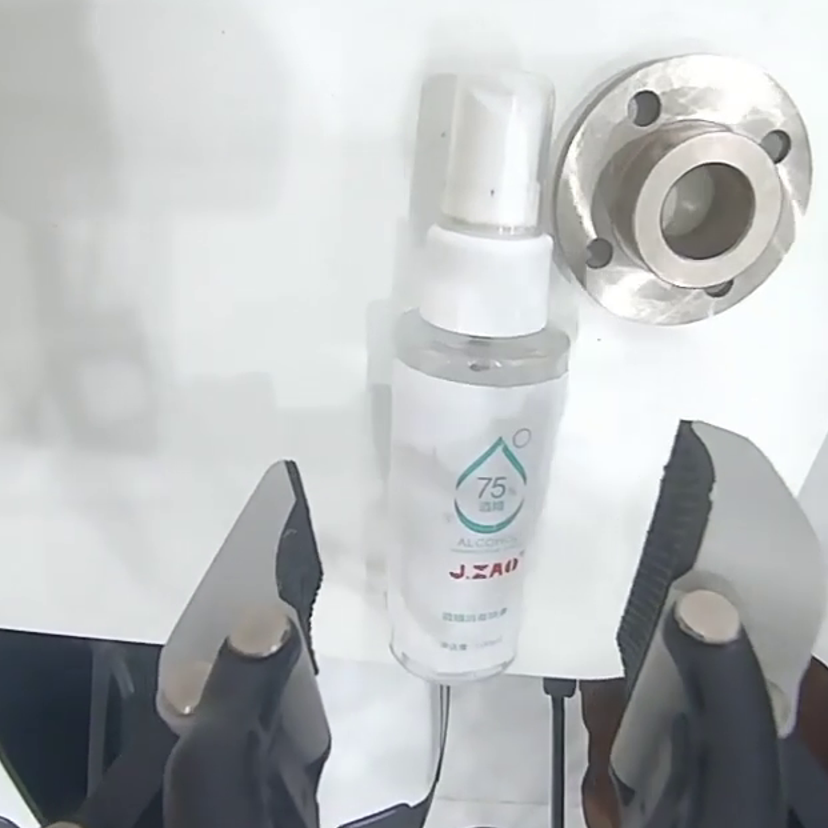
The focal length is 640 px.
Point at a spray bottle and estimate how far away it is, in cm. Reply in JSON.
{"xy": [479, 359], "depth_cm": 12.9}
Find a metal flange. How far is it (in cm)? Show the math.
Pixel: (680, 198)
Edges: (665, 323), (700, 54)
Span in the image = √((700 - 665)² + (323 - 54)²) = 271 px
Real span ≈ 5.5 cm
Depth = focal length · real span / span in the image = 640 · 5.5 / 271 = 13.0 cm
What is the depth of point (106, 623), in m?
0.211
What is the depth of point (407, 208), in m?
0.146
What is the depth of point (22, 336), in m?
0.160
